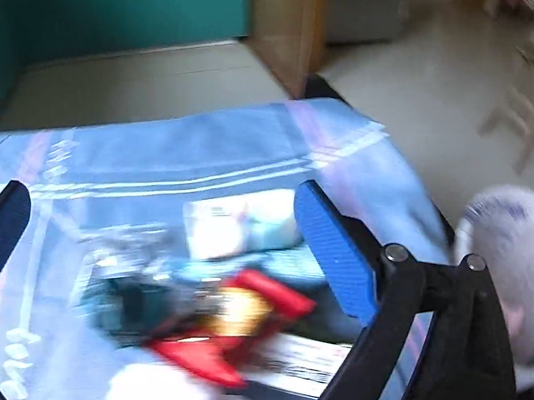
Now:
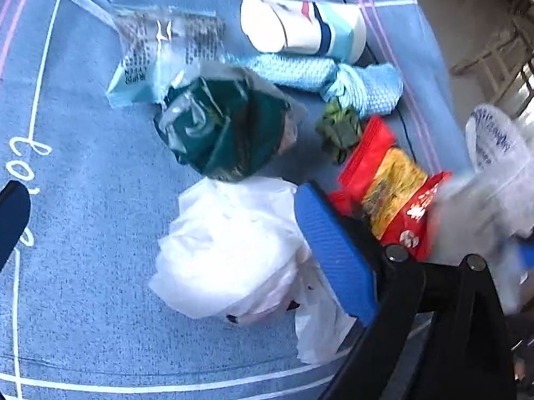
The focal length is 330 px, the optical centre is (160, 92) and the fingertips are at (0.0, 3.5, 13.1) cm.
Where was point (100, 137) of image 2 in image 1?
[71, 331]
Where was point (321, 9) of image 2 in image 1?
[251, 208]
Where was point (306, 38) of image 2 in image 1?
[233, 243]
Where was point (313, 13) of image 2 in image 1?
[242, 214]
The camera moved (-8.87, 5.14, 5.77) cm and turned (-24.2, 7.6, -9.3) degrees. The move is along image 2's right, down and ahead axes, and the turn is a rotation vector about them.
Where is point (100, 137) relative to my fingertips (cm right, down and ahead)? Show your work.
Same point in image 1: (71, 331)
Lens distortion: too large to triangulate
Estimated depth ~ 19.3 cm
Right of the camera = (x - centre x) * depth / focal length = (100 - 160) * 19.3 / 330 = -3.5 cm
Down from the camera = (y - centre y) * depth / focal length = (137 - 92) * 19.3 / 330 = 2.6 cm
Offset = (right, down, depth) - fingertips = (-3.5, 2.6, 19.3) - (0.0, 3.5, 13.1) = (-3.5, -0.9, 6.2) cm
Between the fingers? no
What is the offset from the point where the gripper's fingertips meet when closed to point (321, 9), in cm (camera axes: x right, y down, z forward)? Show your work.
Same point in image 1: (251, 208)
Lens distortion: too large to triangulate
Estimated depth ~ 23.2 cm
Right of the camera ~ 12.7 cm
Down from the camera ~ -6.5 cm
Offset = (right, down, depth) - fingertips = (12.7, -6.5, 23.2) - (0.0, 3.5, 13.1) = (12.7, -10.0, 10.1) cm
Between the fingers? no
